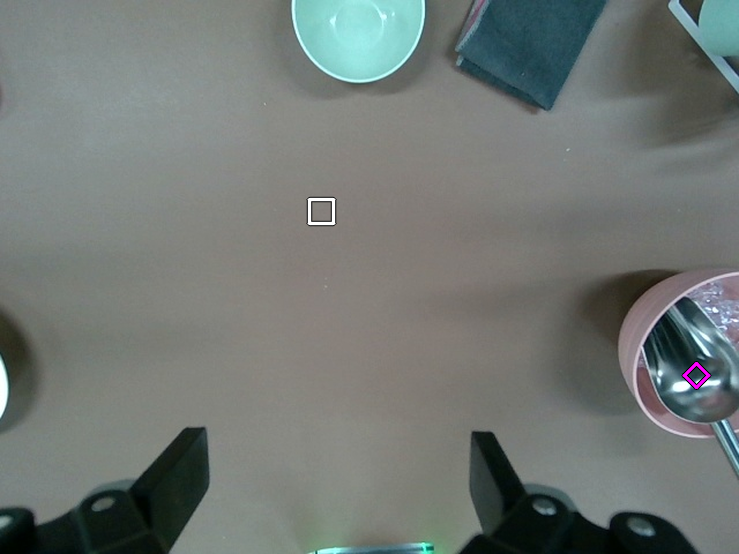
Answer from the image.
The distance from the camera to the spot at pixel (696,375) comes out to 50.4 cm.
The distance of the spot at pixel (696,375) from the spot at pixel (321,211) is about 46.6 cm.
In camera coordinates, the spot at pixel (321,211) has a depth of 50.8 cm.
